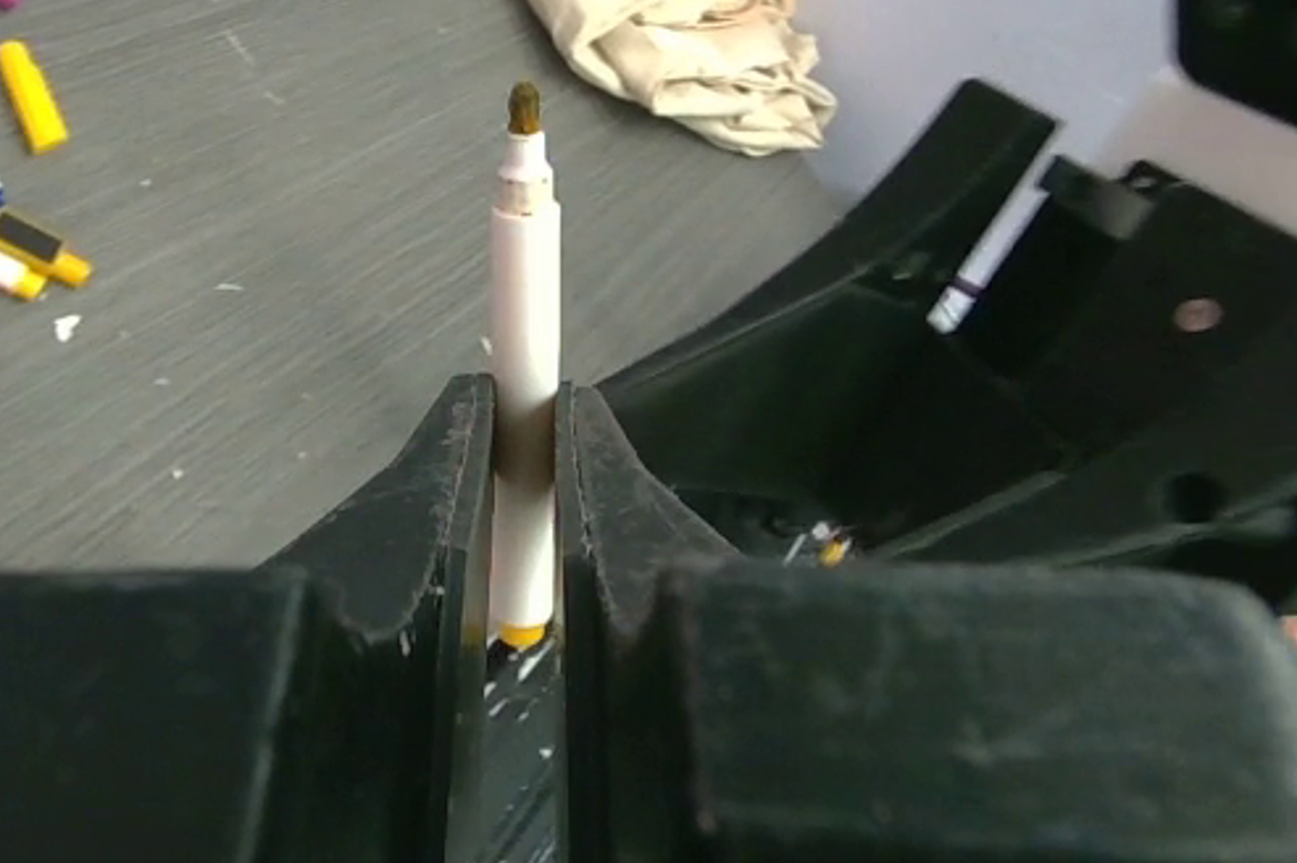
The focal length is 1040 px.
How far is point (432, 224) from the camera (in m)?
0.480
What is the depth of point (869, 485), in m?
0.222
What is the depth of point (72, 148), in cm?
37.9
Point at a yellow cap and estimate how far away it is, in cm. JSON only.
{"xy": [22, 77], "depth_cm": 36.7}
